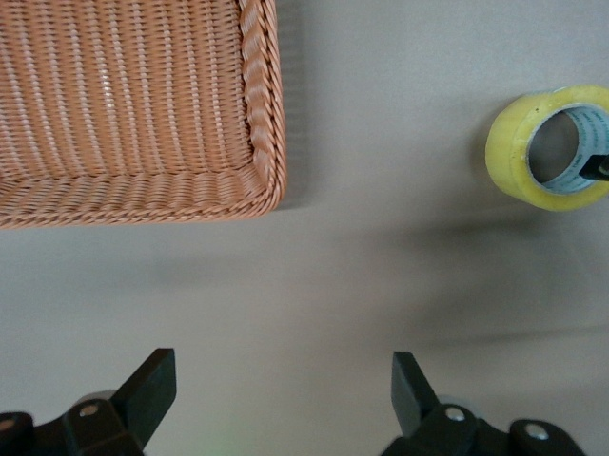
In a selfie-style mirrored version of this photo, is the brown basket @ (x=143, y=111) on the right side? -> Yes.
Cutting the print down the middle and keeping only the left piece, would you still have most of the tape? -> No.
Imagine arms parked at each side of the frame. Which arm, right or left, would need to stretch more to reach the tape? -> Left.
